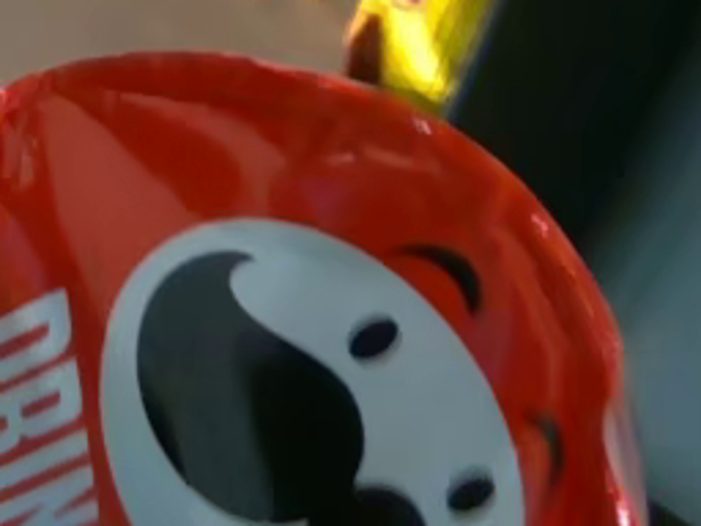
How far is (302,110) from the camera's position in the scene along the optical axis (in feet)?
0.25

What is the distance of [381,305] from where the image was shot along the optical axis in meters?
0.07

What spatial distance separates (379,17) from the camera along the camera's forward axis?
0.862 ft

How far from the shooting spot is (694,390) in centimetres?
24.0

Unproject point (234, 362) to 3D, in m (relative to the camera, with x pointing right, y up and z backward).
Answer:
(-0.009, -0.007, -0.067)

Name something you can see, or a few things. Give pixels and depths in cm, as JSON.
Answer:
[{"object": "can", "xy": [214, 436], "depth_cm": 6.6}]

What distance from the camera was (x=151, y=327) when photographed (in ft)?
0.22

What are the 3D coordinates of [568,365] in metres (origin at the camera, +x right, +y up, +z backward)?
(0.015, -0.007, -0.070)

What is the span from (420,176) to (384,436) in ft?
0.07

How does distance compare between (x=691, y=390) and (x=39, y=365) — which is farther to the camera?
(x=691, y=390)

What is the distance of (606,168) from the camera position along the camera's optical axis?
239 mm

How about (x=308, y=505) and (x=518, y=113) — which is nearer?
(x=308, y=505)

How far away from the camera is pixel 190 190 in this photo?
0.07 metres

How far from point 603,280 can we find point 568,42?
0.262 feet

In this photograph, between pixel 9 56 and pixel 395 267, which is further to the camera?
pixel 9 56

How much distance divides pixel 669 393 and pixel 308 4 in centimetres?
17.9

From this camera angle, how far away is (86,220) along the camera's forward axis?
6.9cm
